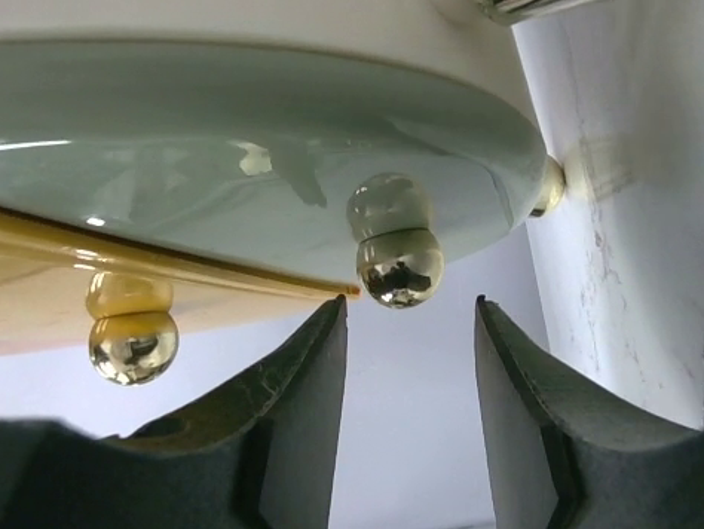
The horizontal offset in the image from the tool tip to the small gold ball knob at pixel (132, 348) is 2.8 inches left.
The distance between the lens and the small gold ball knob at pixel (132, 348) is 5.9 inches.
